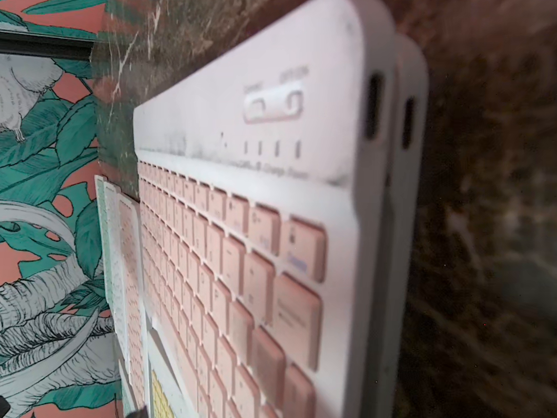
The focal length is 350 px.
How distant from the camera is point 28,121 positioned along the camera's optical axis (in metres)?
0.634

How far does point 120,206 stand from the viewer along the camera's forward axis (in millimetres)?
412

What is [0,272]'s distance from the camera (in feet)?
2.065

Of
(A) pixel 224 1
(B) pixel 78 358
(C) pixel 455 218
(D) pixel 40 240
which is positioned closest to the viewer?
(C) pixel 455 218

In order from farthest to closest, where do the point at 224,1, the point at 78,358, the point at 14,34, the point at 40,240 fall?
the point at 78,358 → the point at 40,240 → the point at 14,34 → the point at 224,1

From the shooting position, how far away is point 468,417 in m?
0.070

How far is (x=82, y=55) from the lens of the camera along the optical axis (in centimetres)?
66.5

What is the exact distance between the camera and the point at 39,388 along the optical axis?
2.262 ft

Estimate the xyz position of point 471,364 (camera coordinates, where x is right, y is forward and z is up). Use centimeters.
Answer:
(3.4, 6.9, -2.7)

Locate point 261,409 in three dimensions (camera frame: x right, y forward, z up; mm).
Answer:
(-6, 111, -60)

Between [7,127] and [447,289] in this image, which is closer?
[447,289]

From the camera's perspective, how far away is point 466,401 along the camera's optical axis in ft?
0.230

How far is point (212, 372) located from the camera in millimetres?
152

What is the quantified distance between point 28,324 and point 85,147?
0.365 metres

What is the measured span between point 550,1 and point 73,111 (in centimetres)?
78.5

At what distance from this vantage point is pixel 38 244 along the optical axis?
66.2cm

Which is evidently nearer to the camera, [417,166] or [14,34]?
[417,166]

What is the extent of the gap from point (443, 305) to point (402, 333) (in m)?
0.012

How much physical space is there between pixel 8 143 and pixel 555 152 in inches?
31.51

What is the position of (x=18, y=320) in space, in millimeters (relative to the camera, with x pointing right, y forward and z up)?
(-539, 655, -216)

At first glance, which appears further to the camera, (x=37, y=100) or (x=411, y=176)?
(x=37, y=100)
